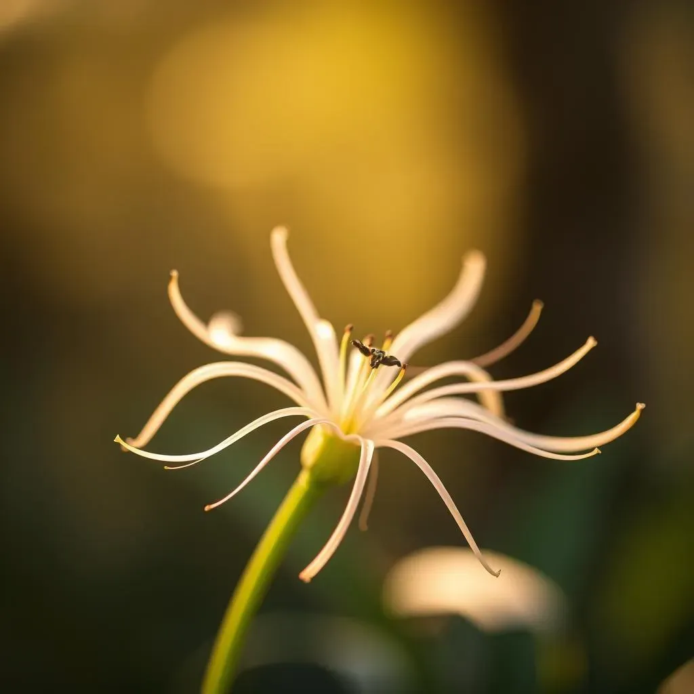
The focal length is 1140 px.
What would you say the width of the long stamen at (x=344, y=357) is in m? Reply in plain English.
=> That'd be about 0.001 m.
Give an estimate of the overall length of the spider lily flower at (x=365, y=394). Use m. Reply in plain English.
=> Best guess, 0.085 m.
If I'm looking through this camera, how far away is the long stamen at (x=344, y=357) in m? Reply in plain English.
=> Estimated at 0.194 m.
